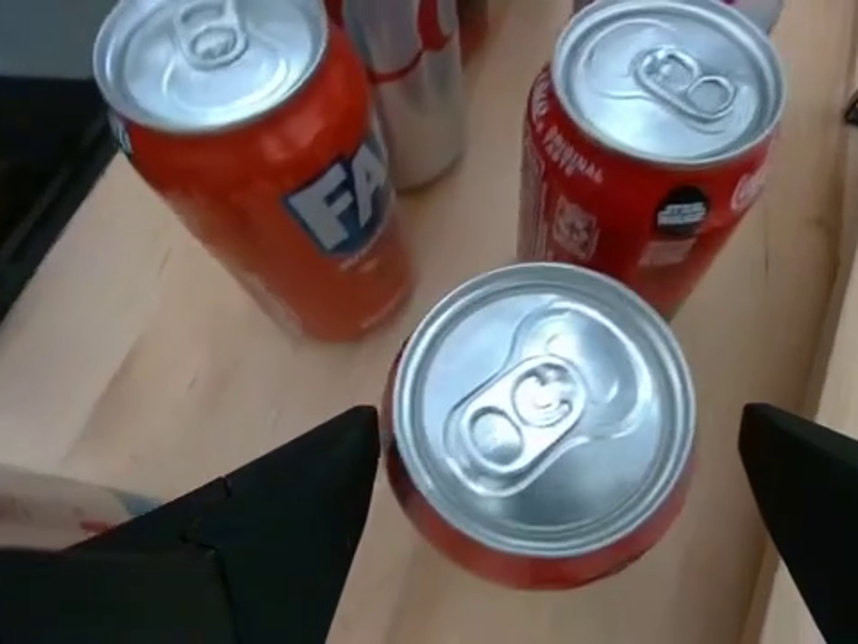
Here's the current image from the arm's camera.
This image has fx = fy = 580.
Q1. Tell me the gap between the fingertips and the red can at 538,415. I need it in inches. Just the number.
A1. 0.4

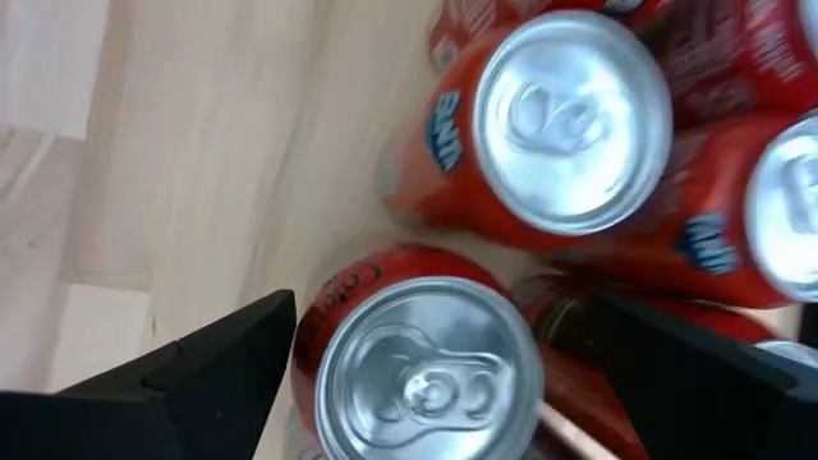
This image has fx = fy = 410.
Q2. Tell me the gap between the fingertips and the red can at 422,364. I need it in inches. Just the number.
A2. 0.9

